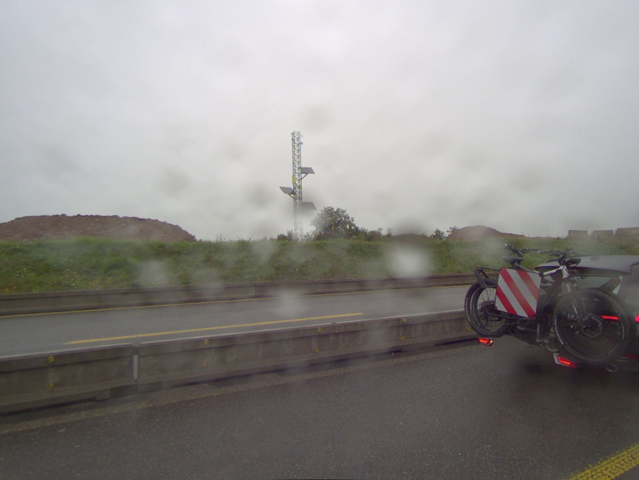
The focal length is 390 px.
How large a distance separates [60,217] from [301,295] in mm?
24155

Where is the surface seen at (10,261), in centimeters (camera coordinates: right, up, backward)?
(-1238, -82, -1571)

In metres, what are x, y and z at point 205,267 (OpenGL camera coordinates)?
(-5.40, -1.26, -18.62)

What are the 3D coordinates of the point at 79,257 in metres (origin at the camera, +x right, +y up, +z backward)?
(-10.46, -0.71, -17.12)

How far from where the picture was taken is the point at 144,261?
18071mm

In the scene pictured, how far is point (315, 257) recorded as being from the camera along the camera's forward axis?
72.8 feet

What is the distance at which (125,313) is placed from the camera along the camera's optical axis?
10.6 m

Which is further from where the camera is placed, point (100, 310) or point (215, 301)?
point (215, 301)

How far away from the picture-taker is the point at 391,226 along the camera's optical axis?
47777mm

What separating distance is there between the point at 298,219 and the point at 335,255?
13678mm

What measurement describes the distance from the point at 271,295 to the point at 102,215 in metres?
23.1

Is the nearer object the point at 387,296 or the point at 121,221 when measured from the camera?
the point at 387,296

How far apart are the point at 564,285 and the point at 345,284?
10.4 meters

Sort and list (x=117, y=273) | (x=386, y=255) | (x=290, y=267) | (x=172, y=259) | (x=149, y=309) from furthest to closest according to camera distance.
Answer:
1. (x=386, y=255)
2. (x=290, y=267)
3. (x=172, y=259)
4. (x=117, y=273)
5. (x=149, y=309)

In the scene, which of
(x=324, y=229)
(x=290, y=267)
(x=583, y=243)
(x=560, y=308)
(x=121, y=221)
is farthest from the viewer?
(x=324, y=229)

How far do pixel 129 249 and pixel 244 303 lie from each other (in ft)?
34.2

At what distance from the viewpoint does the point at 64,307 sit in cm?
990

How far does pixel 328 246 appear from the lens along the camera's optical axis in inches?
945

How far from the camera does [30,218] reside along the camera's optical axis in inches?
1078

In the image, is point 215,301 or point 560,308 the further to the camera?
point 215,301

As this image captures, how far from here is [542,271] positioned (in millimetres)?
4244

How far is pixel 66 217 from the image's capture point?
28380 mm

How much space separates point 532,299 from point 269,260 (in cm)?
1711
